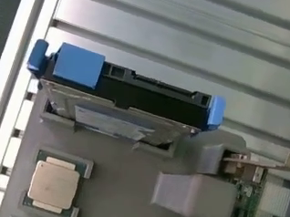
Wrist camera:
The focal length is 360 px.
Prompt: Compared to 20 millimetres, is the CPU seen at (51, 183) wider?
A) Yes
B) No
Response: A

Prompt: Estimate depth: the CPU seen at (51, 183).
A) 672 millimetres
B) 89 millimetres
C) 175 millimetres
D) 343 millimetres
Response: D

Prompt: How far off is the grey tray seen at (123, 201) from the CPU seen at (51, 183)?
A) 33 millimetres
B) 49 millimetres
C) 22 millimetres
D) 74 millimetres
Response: D

